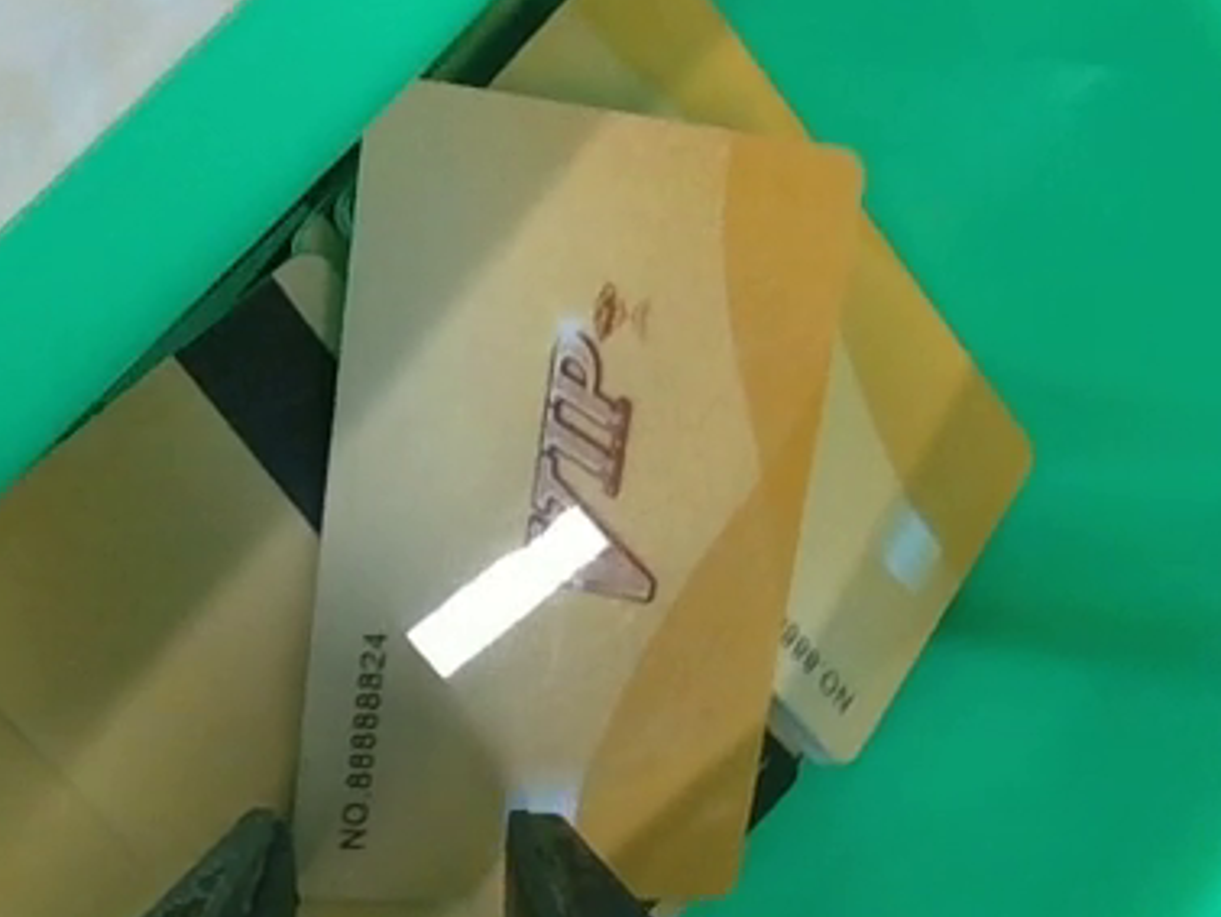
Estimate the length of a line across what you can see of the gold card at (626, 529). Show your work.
Physical span ≈ 5.2 cm
Opposite edges: (328, 485), (793, 554)
Span in pixels = sqrt((793 - 328)^2 + (554 - 485)^2) = 470 px
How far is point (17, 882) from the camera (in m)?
0.136
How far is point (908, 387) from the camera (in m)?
0.164
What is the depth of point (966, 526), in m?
0.169
